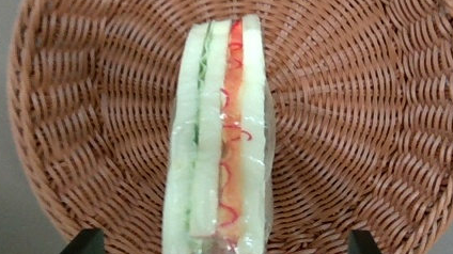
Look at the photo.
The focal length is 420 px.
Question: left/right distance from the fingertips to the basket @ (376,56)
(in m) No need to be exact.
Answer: Right: 0.09 m.

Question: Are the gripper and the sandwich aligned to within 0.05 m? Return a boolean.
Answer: True

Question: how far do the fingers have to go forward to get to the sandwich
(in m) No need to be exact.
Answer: Roughly 0.05 m.

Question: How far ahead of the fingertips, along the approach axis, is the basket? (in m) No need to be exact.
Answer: Roughly 0.13 m.

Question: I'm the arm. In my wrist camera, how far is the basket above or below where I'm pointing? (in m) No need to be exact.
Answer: Up: 0.06 m.

